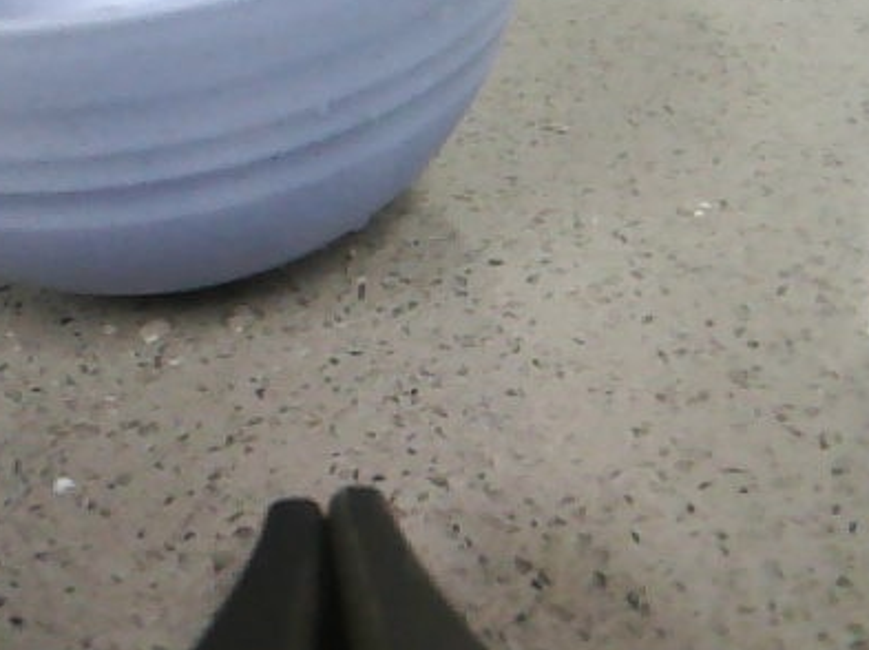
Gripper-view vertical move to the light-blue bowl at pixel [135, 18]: Up.
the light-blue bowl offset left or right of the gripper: Left: 0.9 inches.
